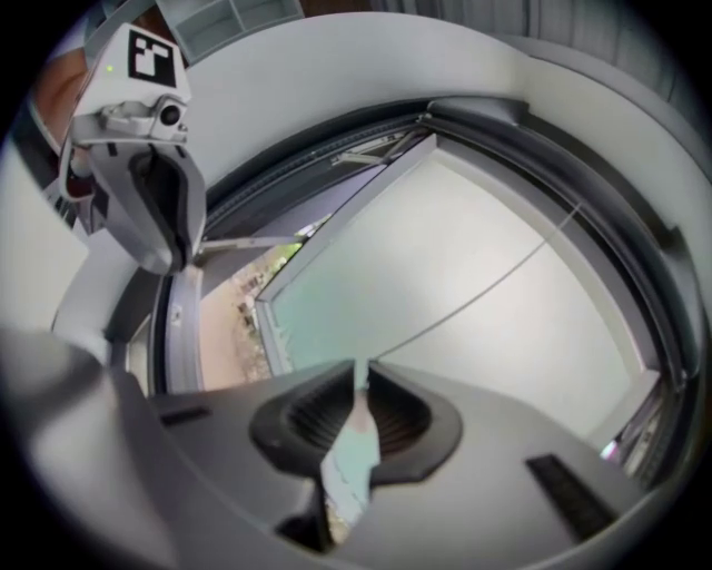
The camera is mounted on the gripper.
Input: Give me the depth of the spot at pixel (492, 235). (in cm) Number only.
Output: 28.0
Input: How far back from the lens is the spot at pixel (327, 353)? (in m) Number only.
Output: 0.397
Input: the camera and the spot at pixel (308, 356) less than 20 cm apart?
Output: no
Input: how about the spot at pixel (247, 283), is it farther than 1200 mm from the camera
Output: yes
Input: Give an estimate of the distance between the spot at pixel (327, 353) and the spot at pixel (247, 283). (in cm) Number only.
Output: 207.2
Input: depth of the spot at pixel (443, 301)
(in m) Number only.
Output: 0.302
